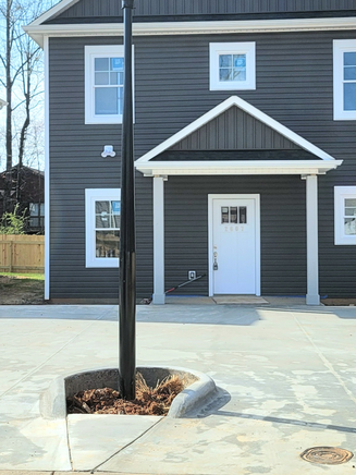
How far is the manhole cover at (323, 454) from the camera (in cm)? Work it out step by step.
Edge pixels: (300, 455), (353, 455)
Actual size ≈ 38.3 cm
Size in the image = 353 − 300 = 53 px
Focal length ≈ 640 px
Distance from the camera = focal length × actual size ÷ size in the image = 640 × 38.3 ÷ 53 = 462.5 cm
